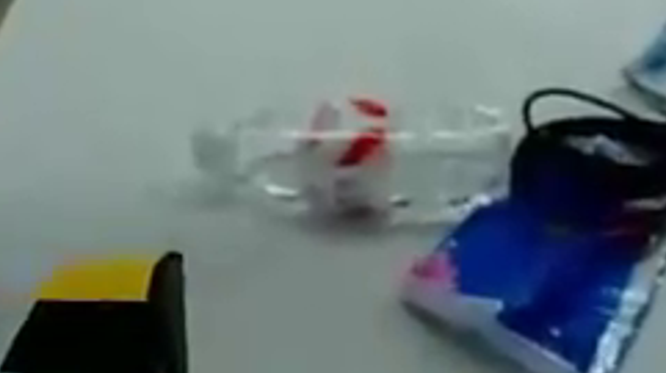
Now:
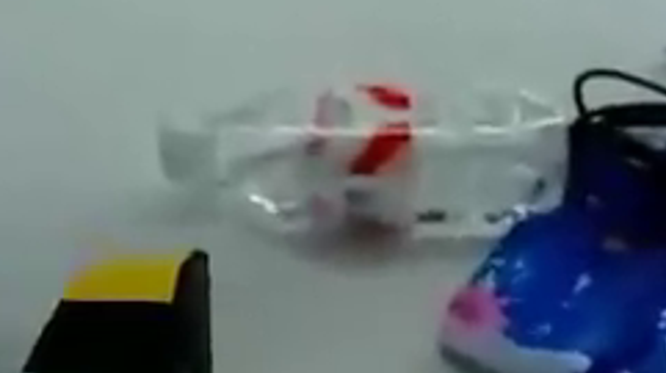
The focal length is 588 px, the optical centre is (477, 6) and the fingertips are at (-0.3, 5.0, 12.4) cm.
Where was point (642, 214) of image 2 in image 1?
[574, 205]
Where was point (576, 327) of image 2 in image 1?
[511, 290]
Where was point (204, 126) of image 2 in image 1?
[228, 131]
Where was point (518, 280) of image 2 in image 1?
[467, 256]
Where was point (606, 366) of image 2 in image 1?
[539, 325]
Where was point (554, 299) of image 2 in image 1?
[498, 271]
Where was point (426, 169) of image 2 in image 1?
[396, 166]
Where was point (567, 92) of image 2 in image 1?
[517, 108]
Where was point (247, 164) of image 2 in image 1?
[260, 162]
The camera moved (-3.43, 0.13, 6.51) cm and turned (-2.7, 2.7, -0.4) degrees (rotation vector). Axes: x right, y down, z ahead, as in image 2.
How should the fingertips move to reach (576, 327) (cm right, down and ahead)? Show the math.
Match in image 1: (511, 290)
Lens distortion: too large to triangulate
Estimated depth ≈ 19.3 cm
Right of the camera ≈ 3.7 cm
Down from the camera ≈ 11.9 cm
From the fingertips = (right, down, depth) − fingertips = (3.7, 11.9, 19.3) − (-0.3, 5.0, 12.4) = (4.0, 6.9, 6.9) cm
Between the fingers? no
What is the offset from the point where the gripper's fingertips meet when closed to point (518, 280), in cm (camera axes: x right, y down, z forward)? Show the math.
Match in image 1: (467, 256)
Lens distortion: large, but it has little effect on this depth
With the camera's turn undone = (467, 256) rotated by (2.7, -2.7, 0.4) degrees = (438, 224)
Disparity in x = 438 − 518 = -80 px
Pixels from centre = 438 − 477 = -39 px
Depth = (focal length × move right − pixels from centre × move ahead) / disparity = (588 × (-3.43) − (-39) × 6.51) / (-80) = (-2016.84 − (-253.89)) / (-80) = -1762.95 / (-80) = 22.0 cm
Right of the camera ≈ 1.7 cm
Down from the camera ≈ 11.1 cm
From the fingertips = (right, down, depth) − fingertips = (1.7, 11.1, 22.0) − (-0.3, 5.0, 12.4) = (2.0, 6.1, 9.6) cm
Between the fingers? no
